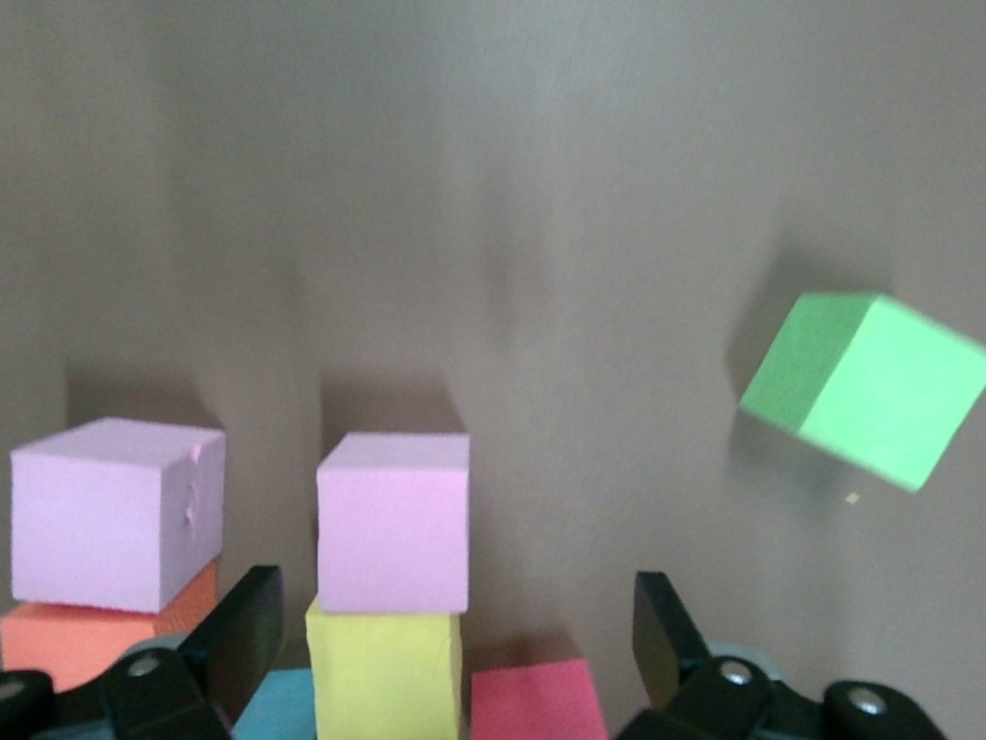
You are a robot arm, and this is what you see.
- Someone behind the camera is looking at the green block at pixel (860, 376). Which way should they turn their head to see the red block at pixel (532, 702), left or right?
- left
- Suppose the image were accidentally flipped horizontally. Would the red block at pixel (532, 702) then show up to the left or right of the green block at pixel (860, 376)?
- right
